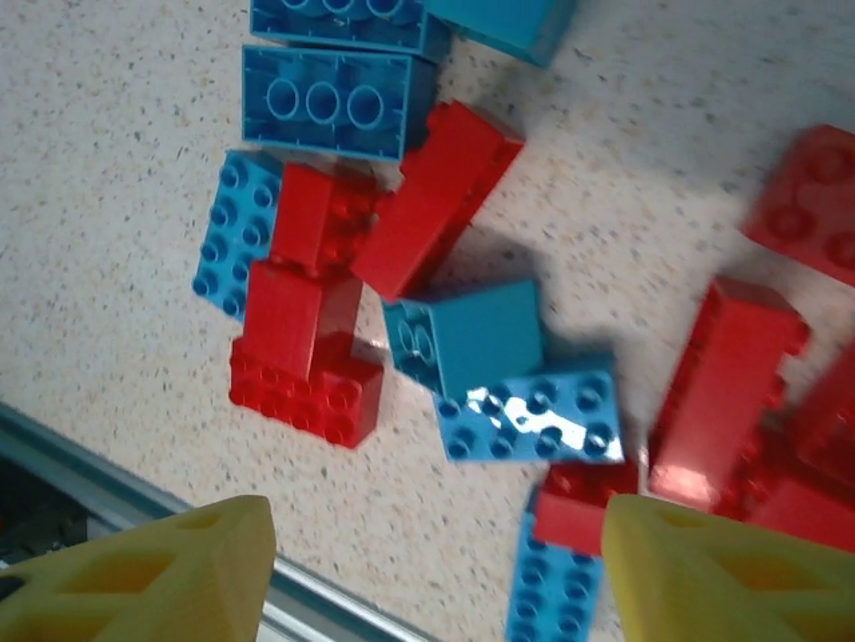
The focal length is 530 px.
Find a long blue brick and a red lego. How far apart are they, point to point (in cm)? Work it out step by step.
Long blue brick: at (559, 413), depth: about 17.5 cm
Red lego: at (468, 153), depth: about 15.2 cm
Difference across the image: about 8.6 cm
Depth difference = 17.5 - 15.2 = 2.3 cm
Total distance = sqrt(difference across the image^2 + depth difference^2) = sqrt(8.6^2 + 2.3^2) = 8.9 cm
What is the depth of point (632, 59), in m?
0.15
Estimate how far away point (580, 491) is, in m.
0.17
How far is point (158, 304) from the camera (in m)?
0.26
